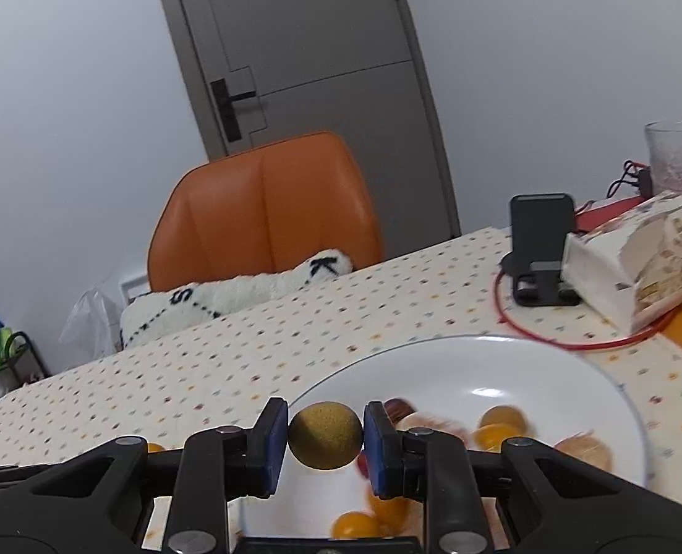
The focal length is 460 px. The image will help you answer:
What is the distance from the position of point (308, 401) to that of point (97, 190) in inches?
63.47

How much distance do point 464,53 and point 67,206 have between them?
1529mm

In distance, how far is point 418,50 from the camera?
162.9 cm

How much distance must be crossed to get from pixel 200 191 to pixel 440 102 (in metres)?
1.130

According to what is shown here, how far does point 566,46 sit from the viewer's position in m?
0.884

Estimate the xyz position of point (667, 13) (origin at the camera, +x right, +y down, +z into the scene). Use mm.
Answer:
(579, -474, 564)

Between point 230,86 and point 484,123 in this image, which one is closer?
point 484,123

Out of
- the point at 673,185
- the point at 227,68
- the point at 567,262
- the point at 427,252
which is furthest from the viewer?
the point at 227,68

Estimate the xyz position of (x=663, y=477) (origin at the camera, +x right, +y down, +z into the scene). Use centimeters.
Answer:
(17.2, 10.3, 18.3)

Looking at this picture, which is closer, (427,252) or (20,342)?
(427,252)

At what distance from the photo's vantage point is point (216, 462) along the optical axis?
0.260 ft

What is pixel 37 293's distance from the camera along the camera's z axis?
160.6 cm

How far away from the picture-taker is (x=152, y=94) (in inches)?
59.07

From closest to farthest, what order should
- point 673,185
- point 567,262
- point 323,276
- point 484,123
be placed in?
point 567,262, point 673,185, point 323,276, point 484,123

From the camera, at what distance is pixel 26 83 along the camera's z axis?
1.357 metres

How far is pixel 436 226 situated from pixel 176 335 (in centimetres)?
151.1

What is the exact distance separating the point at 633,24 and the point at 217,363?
0.921m

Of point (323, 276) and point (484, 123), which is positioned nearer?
point (323, 276)

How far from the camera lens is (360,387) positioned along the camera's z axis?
0.960 ft

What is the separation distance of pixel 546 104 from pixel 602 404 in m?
1.057

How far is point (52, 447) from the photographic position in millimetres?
358

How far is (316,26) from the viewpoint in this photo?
60.51 inches

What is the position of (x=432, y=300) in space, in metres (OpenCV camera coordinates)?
(0.088, 0.022, 0.440)
